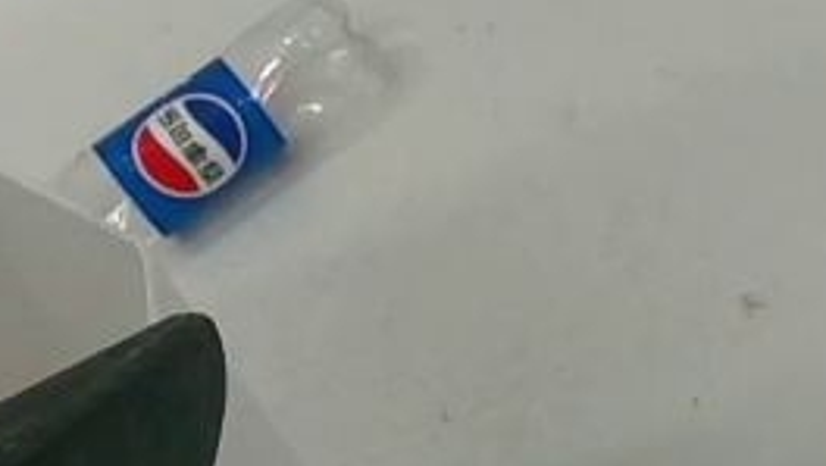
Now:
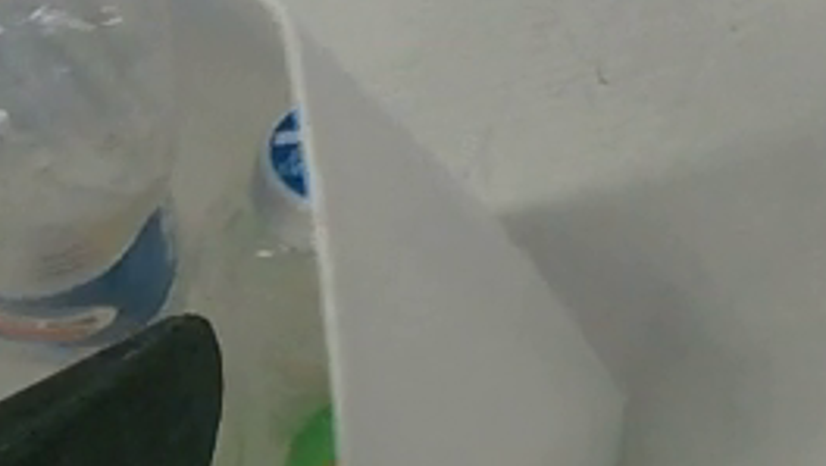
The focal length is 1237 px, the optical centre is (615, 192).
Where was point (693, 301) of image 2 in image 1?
out of view
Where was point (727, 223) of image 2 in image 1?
out of view
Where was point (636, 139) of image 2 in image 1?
out of view
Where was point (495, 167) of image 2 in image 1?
out of view
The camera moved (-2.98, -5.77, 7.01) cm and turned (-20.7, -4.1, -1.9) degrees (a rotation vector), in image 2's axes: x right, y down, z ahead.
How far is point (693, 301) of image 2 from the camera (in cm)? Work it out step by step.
In image 1: out of view, so can't triangulate
Depth ≈ 45.8 cm
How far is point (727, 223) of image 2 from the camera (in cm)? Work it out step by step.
In image 1: out of view, so can't triangulate
Depth ≈ 46.1 cm
